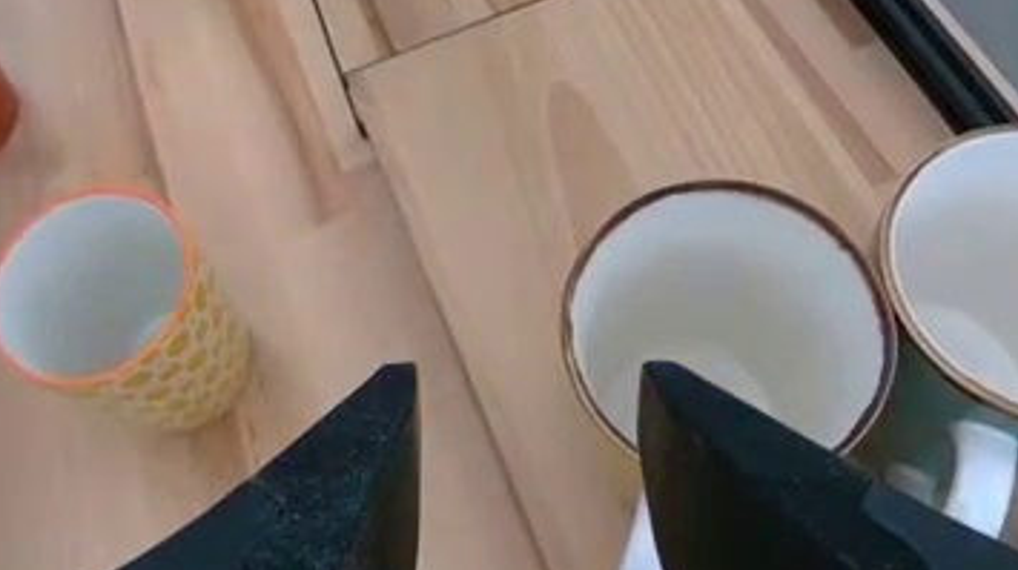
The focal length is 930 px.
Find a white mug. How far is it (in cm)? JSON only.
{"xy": [724, 287], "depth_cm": 27.8}
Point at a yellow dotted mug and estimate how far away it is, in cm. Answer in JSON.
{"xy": [119, 327], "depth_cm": 42.8}
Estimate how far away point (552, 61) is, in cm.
46.1
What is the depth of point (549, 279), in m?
0.408
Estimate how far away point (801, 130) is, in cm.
42.7
